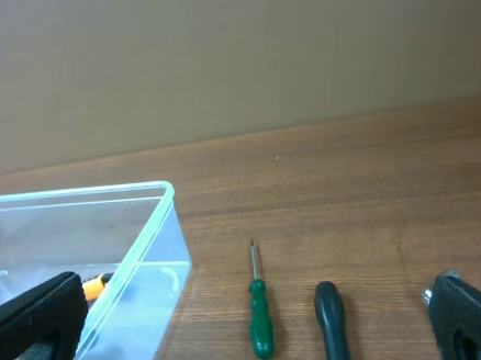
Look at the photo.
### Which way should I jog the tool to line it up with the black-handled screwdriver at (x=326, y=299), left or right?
right

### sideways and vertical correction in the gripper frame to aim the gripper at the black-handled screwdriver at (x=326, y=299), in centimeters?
right 5.3 centimeters, down 14.9 centimeters

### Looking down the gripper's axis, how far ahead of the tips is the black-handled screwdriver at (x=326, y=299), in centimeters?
14.3 centimeters

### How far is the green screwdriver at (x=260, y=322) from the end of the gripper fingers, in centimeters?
21.0 centimeters

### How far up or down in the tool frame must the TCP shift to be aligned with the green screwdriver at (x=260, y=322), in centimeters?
down 16.3 centimeters

